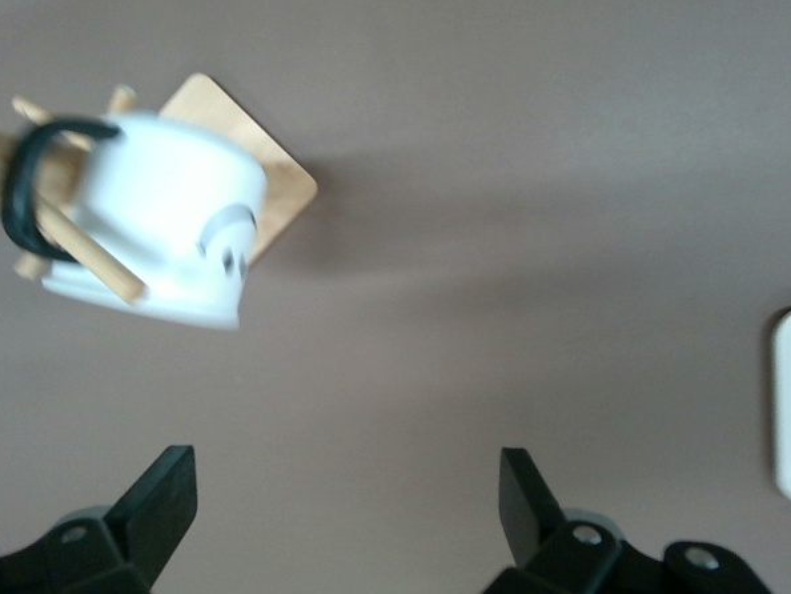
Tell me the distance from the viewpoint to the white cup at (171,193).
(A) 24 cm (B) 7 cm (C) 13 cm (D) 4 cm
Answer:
A
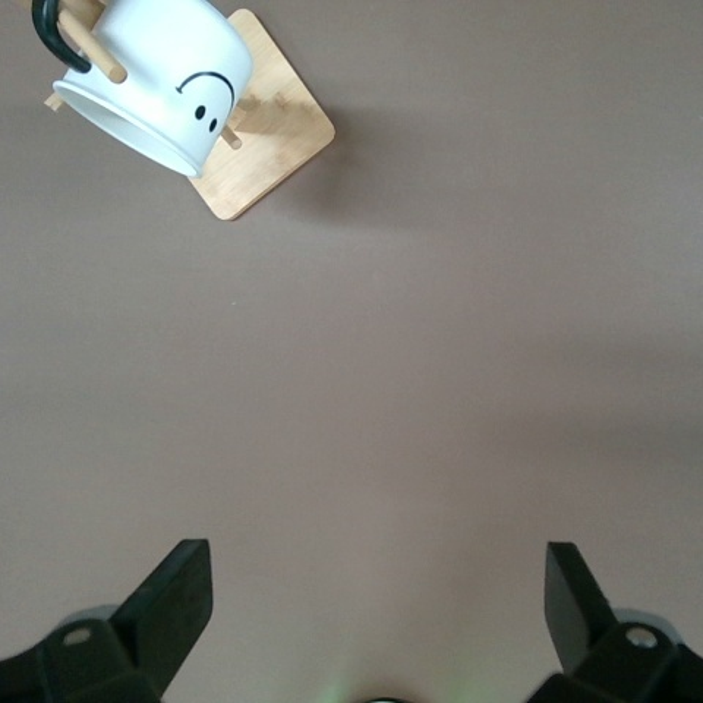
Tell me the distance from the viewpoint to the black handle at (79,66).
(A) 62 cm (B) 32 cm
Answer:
B
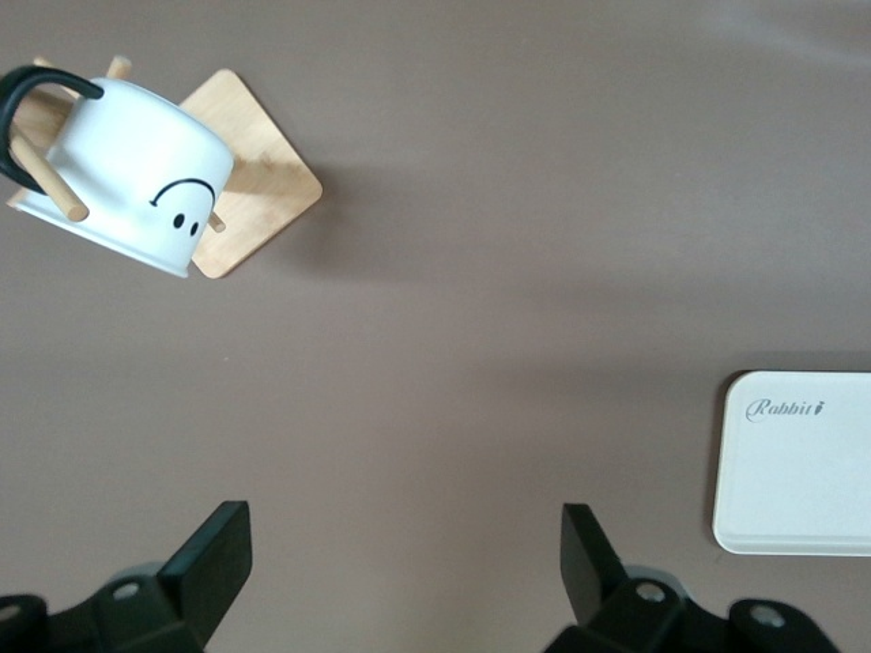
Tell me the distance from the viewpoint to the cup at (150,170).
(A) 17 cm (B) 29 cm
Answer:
B
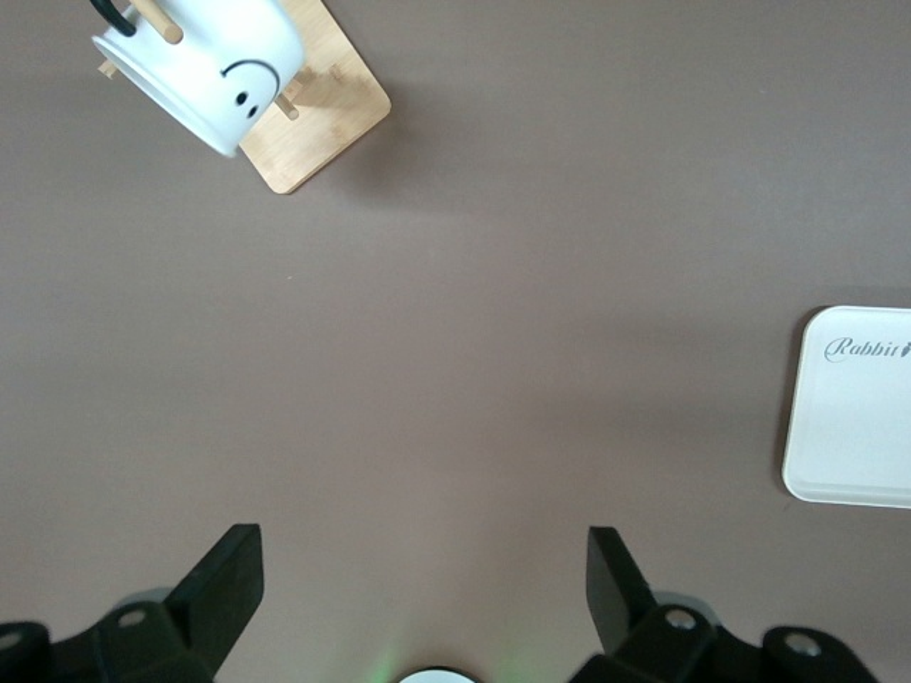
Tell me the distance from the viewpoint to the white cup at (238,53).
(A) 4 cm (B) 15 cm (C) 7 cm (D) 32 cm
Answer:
D
